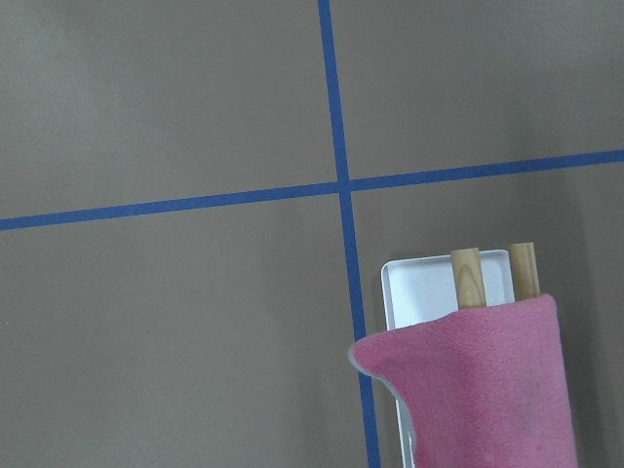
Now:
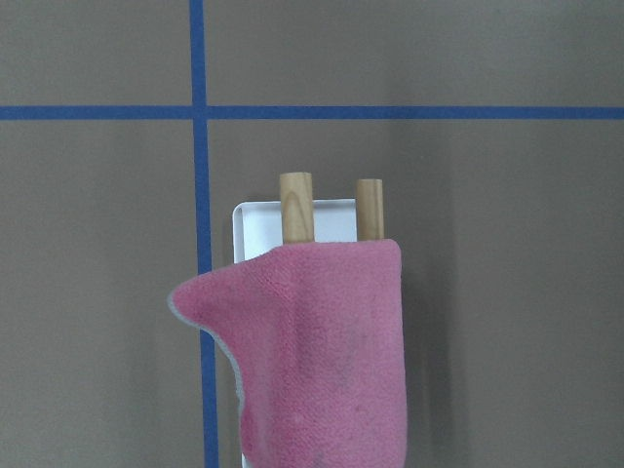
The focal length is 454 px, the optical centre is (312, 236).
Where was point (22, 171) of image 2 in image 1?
[206, 248]
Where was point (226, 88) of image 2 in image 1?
[365, 162]
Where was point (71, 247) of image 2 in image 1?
[247, 309]
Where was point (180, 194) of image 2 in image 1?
[333, 257]
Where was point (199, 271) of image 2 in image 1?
[354, 324]
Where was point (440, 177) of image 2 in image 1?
[571, 223]
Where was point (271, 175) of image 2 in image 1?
[411, 235]
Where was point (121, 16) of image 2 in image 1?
[274, 113]
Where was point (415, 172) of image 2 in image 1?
[546, 219]
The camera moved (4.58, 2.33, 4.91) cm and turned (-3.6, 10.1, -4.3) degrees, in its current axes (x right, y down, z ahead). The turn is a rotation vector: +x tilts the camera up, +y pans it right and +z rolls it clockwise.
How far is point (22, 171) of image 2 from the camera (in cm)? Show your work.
In image 1: (206, 248)
Lens distortion: small
With the camera's turn undone = (206, 248) rotated by (3.6, -10.1, 4.3) degrees = (117, 208)
Disparity in x = 117 − 22 = 95 px
Pixels from centre = 117 − 312 = -195 px
Depth = (focal length × move right − pixels from centre × move ahead) ÷ disparity = (454 × 4.58 − (-195) × 4.91) ÷ 95 = (2079.32 − (-957.45)) ÷ 95 = 3036.77 ÷ 95 = 32.0 cm
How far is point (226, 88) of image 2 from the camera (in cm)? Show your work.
In image 1: (365, 162)
Lens distortion: small
With the camera's turn undone = (365, 162) rotated by (3.6, -10.1, 4.3) degrees = (291, 134)
Disparity in x = 291 − 226 = 65 px
Pixels from centre = 291 − 312 = -21 px
Depth = (focal length × move right − pixels from centre × move ahead) ÷ disparity = (454 × 4.58 − (-21) × 4.91) ÷ 65 = (2079.32 − (-103.11)) ÷ 65 = 2182.43 ÷ 65 = 33.6 cm
